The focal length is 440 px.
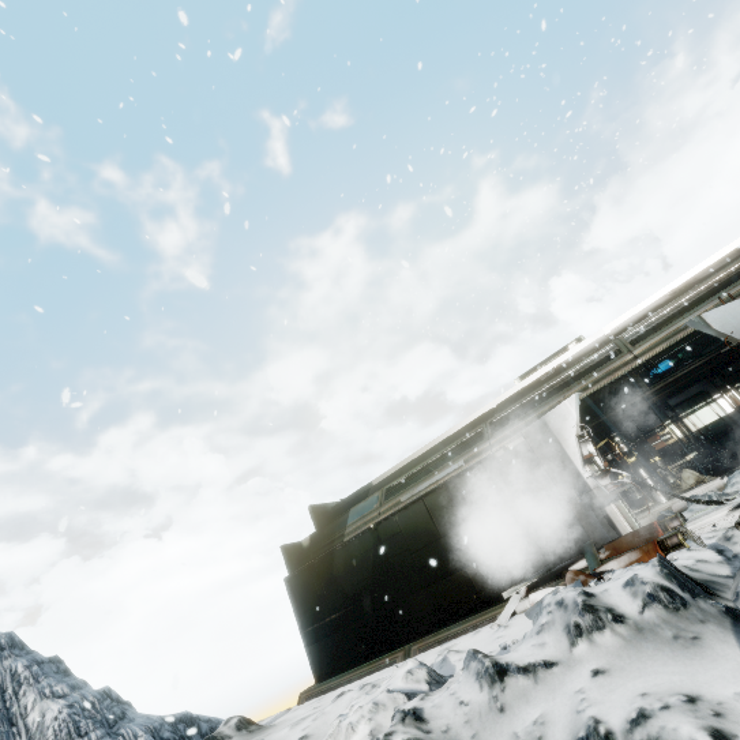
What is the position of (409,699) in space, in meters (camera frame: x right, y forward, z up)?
(0.50, 5.75, -4.32)

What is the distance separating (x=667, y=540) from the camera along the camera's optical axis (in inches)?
261

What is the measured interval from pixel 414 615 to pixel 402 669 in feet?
12.6

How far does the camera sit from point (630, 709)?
3755 millimetres

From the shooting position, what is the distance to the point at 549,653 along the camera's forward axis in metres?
4.98

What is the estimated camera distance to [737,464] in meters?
13.1

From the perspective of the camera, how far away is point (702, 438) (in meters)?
14.6

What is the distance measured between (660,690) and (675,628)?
0.83 m

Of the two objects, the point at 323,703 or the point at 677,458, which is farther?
the point at 677,458

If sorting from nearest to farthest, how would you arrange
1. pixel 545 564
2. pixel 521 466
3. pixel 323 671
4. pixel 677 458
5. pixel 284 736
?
pixel 284 736, pixel 545 564, pixel 521 466, pixel 323 671, pixel 677 458

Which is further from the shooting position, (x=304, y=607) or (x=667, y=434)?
(x=667, y=434)

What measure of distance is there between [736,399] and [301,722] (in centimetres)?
1528

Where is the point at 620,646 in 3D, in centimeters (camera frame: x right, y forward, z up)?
(261, 464, -290)

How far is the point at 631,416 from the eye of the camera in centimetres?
1538

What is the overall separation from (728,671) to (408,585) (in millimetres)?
7445

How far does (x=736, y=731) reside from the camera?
10.8 feet

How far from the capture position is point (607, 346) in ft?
32.8

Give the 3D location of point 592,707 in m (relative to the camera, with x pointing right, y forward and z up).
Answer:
(2.01, 4.04, -3.08)

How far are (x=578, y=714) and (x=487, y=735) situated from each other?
3.41 feet

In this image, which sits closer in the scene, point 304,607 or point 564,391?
point 564,391

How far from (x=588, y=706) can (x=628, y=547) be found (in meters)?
4.38

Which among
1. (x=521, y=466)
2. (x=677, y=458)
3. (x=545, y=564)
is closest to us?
(x=545, y=564)

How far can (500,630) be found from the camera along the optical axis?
25.1 ft
